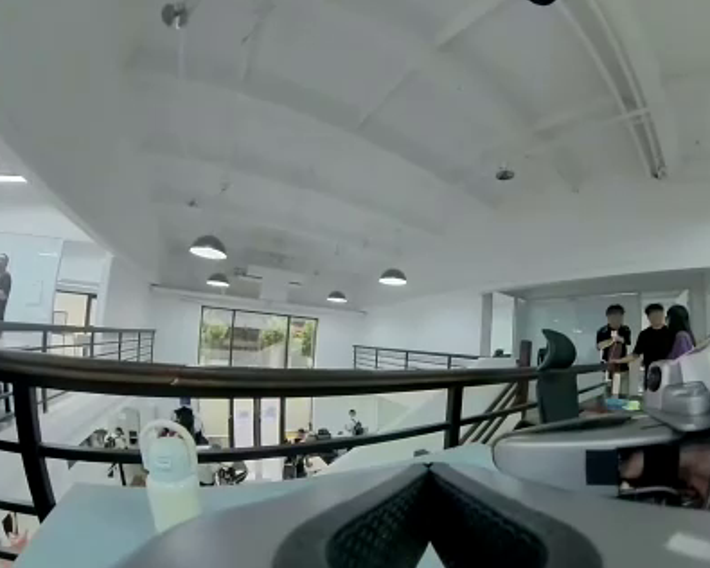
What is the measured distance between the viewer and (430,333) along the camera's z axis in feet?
17.657

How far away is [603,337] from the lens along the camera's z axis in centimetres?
240.5

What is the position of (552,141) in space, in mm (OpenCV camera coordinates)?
(2134, -1775, 2501)

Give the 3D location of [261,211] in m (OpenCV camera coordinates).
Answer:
(-1.724, -1.342, 5.133)

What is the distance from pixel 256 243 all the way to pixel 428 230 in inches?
142.22

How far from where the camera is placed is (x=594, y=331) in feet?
11.438

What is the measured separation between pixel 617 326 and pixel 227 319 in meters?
7.322

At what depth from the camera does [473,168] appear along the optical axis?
11.570 feet

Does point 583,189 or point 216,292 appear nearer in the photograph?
point 583,189

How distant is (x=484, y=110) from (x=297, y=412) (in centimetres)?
751.8

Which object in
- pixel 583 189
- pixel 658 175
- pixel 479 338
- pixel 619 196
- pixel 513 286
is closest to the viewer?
pixel 658 175

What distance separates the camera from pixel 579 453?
3.45 inches

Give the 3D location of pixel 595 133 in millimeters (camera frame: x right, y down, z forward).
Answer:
(2516, -1855, 2174)

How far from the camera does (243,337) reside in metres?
6.306

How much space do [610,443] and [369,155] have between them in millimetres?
4033

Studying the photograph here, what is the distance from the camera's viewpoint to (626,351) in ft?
6.938

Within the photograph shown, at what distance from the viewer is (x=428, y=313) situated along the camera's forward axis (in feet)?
18.091

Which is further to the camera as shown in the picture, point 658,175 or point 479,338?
point 479,338

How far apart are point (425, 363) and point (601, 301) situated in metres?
3.611

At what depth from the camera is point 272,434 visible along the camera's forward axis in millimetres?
6601

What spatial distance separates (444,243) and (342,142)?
2.835 m

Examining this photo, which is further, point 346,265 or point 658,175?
point 346,265

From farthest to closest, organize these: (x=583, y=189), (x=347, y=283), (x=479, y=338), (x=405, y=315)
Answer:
(x=347, y=283) > (x=405, y=315) > (x=479, y=338) > (x=583, y=189)
